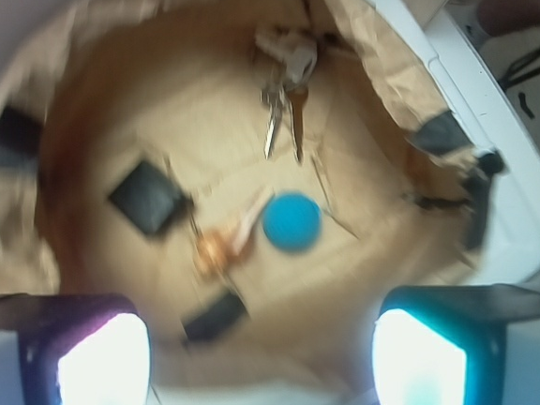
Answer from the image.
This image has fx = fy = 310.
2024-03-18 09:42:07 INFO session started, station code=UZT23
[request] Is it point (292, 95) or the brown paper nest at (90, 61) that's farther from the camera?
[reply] point (292, 95)
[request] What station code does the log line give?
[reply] The station code is UZT23.
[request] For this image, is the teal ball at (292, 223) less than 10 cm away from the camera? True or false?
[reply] false
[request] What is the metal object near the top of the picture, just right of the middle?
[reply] A bunch of keys
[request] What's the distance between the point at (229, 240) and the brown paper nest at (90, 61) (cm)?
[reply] 14.8
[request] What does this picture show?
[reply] A gripper's view of a brown paper surface with several small objects scattered on it, including some that are dark and blocky.
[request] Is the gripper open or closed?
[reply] It is open.
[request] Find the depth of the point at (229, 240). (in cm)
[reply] 22.5
